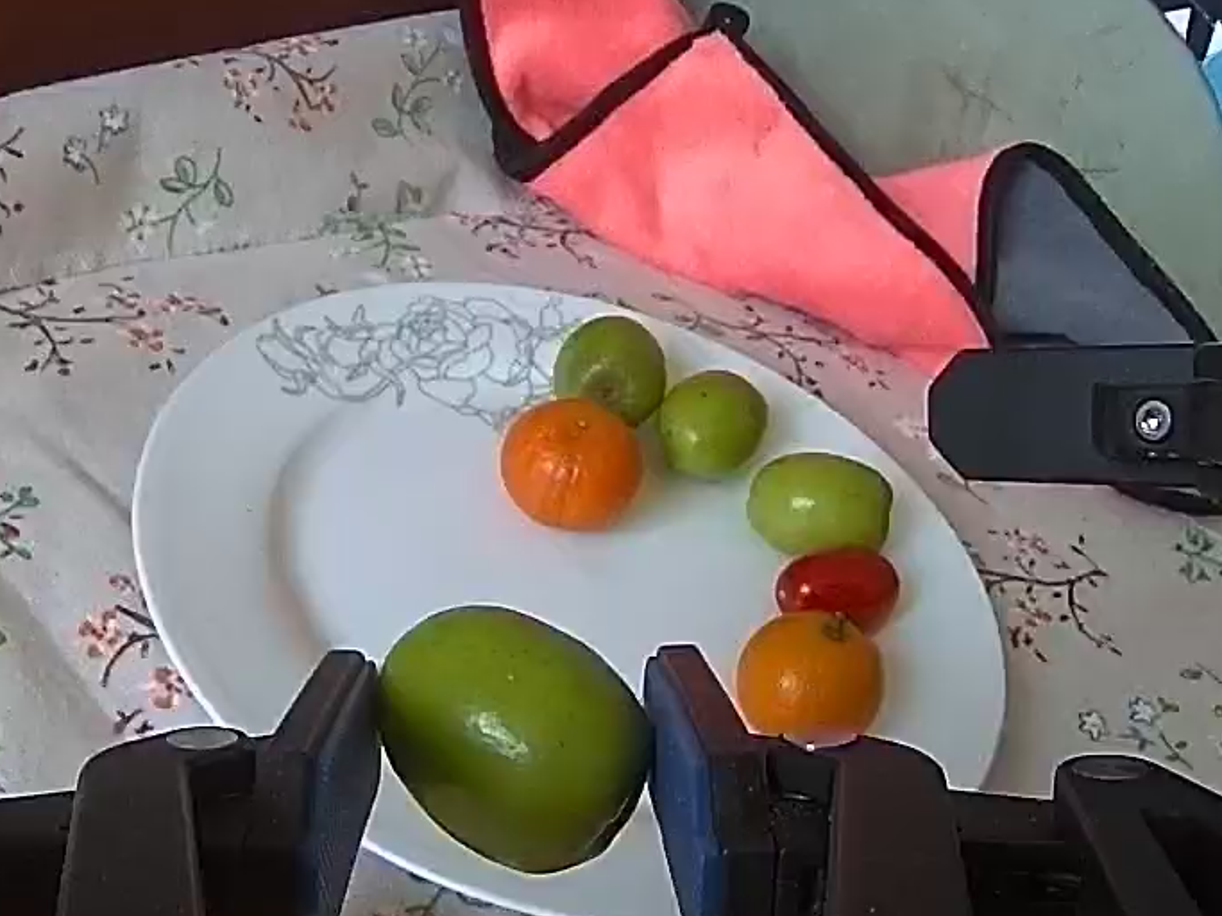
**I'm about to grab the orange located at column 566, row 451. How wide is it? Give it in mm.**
Probably around 34 millimetres.

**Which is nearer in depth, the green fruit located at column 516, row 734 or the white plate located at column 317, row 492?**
the green fruit

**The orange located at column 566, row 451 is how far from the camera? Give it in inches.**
It's 12.2 inches away.

